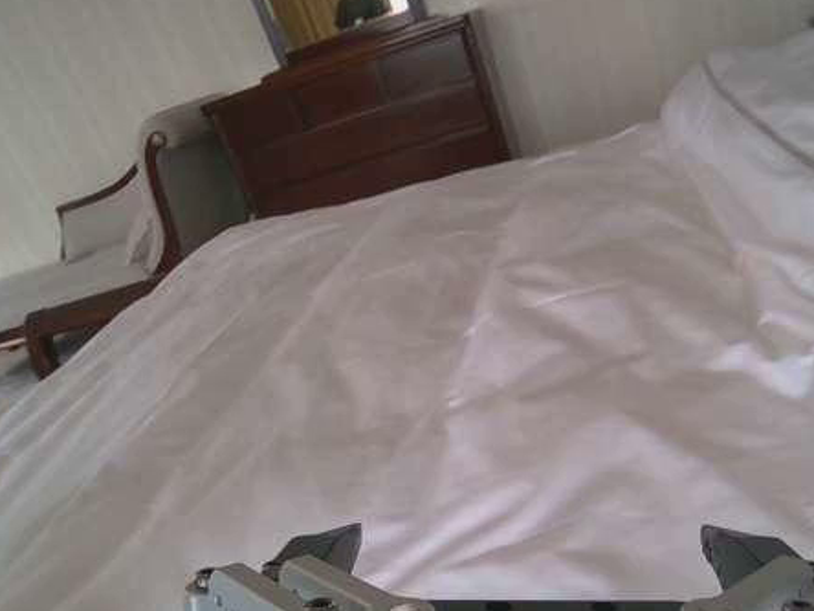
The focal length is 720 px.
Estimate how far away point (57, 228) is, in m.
3.707
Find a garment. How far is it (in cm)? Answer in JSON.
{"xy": [358, 6], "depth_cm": 309.7}
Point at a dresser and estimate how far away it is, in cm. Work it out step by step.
Pixel: (374, 112)
Opposite edges: (227, 149), (488, 81)
Size in the image = sqrt((488 - 227)^2 + (149 - 81)^2) = 270 px
Real size: about 112.1 cm
Depth = focal length * real size / size in the image = 720 * 112.1 / 270 = 298.9 cm
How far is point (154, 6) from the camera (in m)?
3.160
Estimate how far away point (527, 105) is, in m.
3.270
